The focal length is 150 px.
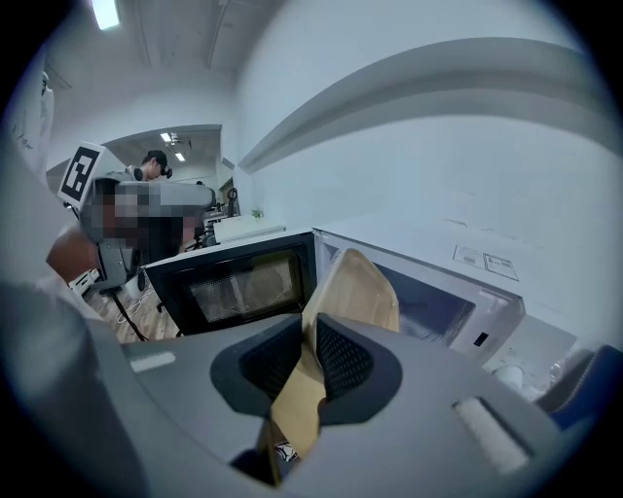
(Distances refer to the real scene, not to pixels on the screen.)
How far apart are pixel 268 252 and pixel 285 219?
109.4 centimetres

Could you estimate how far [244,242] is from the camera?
25.7 cm

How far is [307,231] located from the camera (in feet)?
1.002

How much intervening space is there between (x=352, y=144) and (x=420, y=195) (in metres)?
0.387

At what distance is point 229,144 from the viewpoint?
1744 mm

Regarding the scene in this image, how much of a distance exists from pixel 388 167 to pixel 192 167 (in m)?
6.059

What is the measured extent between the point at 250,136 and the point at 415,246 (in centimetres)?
168.0

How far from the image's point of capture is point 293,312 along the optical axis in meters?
0.351

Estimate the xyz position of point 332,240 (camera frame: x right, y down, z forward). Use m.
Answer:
(0.040, -0.010, 0.290)

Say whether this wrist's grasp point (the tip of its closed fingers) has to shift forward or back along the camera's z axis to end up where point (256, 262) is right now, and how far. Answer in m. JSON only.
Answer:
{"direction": "forward", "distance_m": 0.167}

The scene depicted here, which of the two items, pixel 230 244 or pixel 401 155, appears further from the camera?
pixel 401 155

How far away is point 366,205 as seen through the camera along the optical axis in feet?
2.060

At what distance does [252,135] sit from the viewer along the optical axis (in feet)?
3.798

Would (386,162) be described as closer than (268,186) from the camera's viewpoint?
Yes

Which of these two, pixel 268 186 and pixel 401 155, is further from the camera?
pixel 268 186

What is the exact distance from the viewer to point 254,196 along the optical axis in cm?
199.2

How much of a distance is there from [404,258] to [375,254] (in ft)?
0.152

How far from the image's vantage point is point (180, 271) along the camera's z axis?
211 millimetres

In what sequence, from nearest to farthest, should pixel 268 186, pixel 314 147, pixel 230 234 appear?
pixel 314 147 < pixel 230 234 < pixel 268 186

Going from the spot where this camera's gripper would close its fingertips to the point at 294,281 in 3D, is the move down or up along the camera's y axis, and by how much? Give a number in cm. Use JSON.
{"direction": "down", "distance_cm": 3.2}

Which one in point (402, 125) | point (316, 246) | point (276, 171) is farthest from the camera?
point (276, 171)

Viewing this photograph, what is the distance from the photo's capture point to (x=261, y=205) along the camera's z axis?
71.49 inches

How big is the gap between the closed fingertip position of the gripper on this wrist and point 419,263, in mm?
151

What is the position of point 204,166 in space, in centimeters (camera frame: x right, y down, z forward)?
(-375.5, -275.7, 410.6)

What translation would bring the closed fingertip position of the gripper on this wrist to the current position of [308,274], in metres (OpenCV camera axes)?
(-0.003, 0.015, 0.231)

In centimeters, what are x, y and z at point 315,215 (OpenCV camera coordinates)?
(2.3, -19.8, 95.3)

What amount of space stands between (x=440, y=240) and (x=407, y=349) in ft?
0.756
